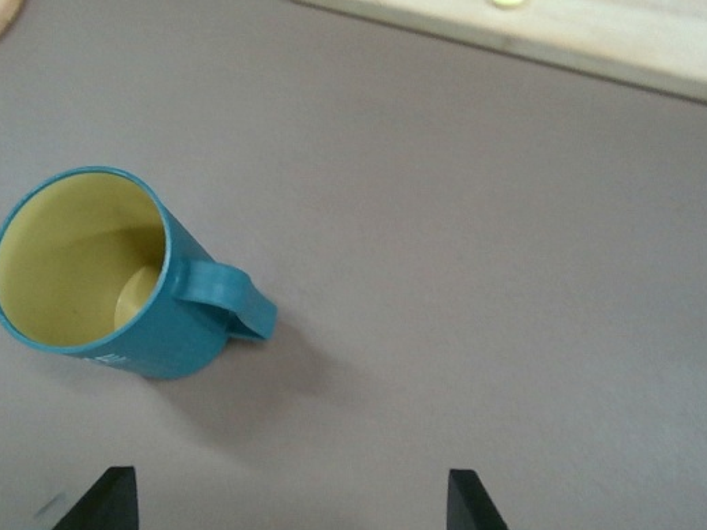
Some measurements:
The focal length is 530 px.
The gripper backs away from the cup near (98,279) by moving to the right.
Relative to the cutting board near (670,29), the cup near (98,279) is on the left in the image.
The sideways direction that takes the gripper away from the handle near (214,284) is right.
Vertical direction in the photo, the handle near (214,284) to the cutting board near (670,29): up.
